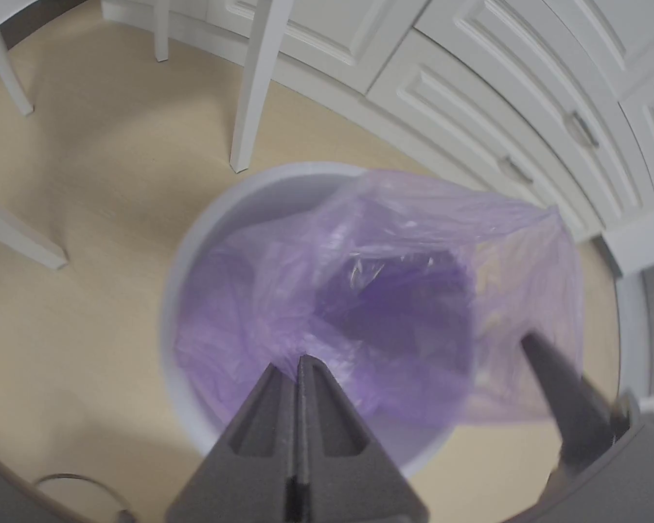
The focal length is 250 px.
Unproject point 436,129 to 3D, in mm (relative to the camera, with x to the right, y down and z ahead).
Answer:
(251, -285, 497)

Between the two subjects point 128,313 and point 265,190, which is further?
point 128,313

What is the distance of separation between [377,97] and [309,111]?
156 millimetres

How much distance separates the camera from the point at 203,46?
16.96 inches

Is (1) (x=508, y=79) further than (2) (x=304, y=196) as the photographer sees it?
Yes

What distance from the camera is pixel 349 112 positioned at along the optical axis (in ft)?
1.74

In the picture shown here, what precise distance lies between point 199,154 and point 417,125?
463 millimetres

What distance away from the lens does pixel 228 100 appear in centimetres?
43.3

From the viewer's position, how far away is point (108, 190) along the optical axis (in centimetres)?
29.9

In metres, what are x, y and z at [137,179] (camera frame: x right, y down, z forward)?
(-0.305, -0.127, 0.323)

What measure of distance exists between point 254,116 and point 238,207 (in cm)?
22.3

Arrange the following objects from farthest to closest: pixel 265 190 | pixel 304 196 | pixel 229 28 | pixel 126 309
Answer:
pixel 229 28
pixel 126 309
pixel 304 196
pixel 265 190

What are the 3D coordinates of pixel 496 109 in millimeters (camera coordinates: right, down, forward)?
(350, -288, 402)

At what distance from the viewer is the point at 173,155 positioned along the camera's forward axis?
0.36m

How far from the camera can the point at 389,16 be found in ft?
1.01

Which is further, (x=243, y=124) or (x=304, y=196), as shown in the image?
(x=243, y=124)

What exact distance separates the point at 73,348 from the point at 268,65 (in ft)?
1.47

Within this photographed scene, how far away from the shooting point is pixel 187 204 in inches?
13.85

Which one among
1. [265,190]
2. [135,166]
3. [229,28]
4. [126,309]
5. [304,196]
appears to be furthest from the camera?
[229,28]

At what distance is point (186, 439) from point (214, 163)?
43.3 centimetres

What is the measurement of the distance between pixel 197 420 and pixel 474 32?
1.910 feet

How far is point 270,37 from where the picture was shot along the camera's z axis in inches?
7.41

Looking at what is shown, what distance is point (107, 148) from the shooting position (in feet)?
1.01
